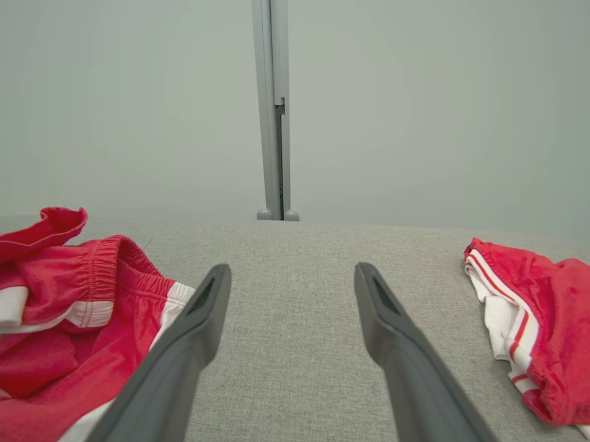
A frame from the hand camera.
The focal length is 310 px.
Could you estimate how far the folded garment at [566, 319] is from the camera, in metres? 0.227 metres
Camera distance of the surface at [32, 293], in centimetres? 18.8 centimetres
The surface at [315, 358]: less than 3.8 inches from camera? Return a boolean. False
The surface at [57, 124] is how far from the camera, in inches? 28.8 inches
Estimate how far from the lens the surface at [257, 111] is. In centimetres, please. 67.5 centimetres
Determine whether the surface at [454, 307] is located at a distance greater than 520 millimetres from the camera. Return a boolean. False
